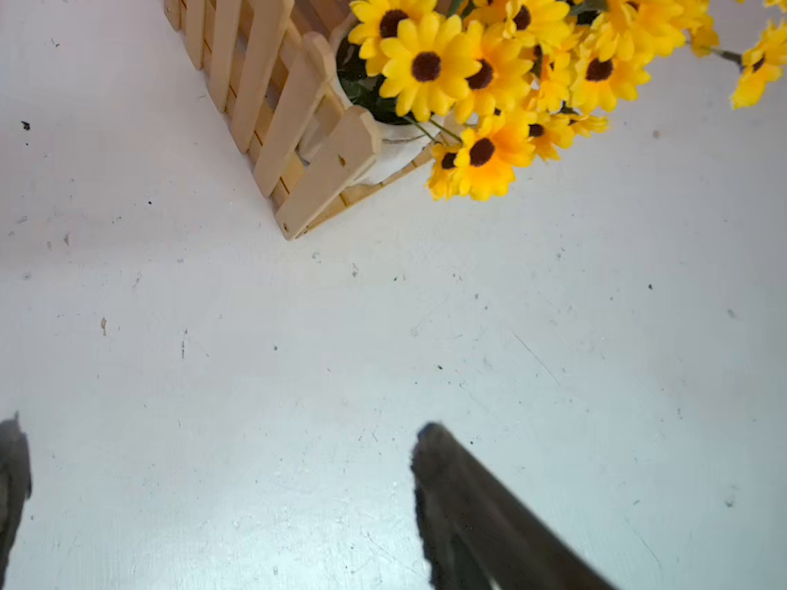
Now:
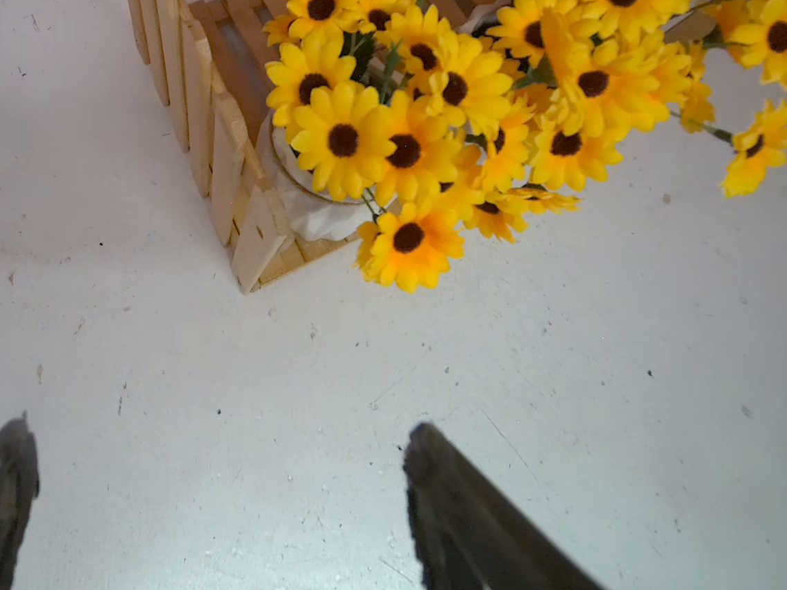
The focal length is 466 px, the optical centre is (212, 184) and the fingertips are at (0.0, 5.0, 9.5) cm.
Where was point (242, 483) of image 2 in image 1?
[302, 410]
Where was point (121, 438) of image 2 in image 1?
[186, 378]
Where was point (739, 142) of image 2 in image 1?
[748, 58]
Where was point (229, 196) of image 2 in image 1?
[289, 141]
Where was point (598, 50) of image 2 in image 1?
out of view
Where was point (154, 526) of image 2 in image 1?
[225, 455]
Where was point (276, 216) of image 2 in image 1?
[369, 139]
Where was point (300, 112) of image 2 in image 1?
[386, 43]
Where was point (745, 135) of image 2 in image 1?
[753, 51]
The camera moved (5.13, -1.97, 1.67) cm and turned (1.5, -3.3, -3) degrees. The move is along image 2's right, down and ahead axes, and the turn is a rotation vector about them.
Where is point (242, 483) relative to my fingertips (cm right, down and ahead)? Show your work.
In image 1: (302, 410)
Lens distortion: small
Corrected for the turn = (302, 410) rotated by (-1.5, 3.3, 3) degrees = (319, 433)
Parallax in x = 319 − 242 = 77 px
Pixels from centre = 319 − 212 = 107 px
Depth = (focal length × move right − pixels from centre × move ahead) ÷ parallax = (466 × 5.13 − 107 × 1.67) ÷ 77 = (2390.58 − 178.69) ÷ 77 = 2211.89 ÷ 77 = 28.7 cm
Right of the camera ≈ 1.8 cm
Down from the camera ≈ 17.3 cm
Offset = (right, down, depth) − fingertips = (1.8, 17.3, 28.7) − (0.0, 5.0, 9.5) = (1.8, 12.3, 19.2) cm
Is that point where the fingertips would close? no
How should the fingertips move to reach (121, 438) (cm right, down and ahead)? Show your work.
In image 1: (186, 378)
Lens distortion: small
Corrected for the turn = (186, 378) rotated by (-1.5, 3.3, 3) degrees = (202, 391)
Parallax in x = 202 − 121 = 81 px
Pixels from centre = 202 − 212 = -10 px
Depth = (focal length × move right − pixels from centre × move ahead) ÷ parallax = (466 × 5.13 − (-10) × 1.67) ÷ 81 = (2390.58 − (-16.7)) ÷ 81 = 2407.28 ÷ 81 = 29.7 cm
Right of the camera ≈ -5.9 cm
Down from the camera ≈ 15.1 cm
Offset = (right, down, depth) − fingertips = (-5.9, 15.1, 29.7) − (0.0, 5.0, 9.5) = (-5.9, 10.1, 20.2) cm
Is that point where the fingertips would close? no
